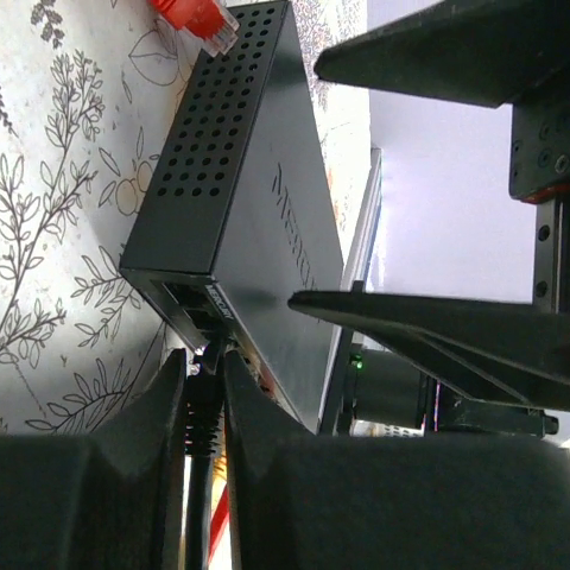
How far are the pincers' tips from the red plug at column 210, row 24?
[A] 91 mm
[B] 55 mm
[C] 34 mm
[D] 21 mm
[A]
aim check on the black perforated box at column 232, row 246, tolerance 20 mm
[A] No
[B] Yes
[A]
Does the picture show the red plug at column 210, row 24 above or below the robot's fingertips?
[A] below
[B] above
[B]
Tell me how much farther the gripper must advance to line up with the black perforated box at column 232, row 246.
8 mm
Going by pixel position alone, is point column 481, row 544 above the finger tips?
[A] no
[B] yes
[A]
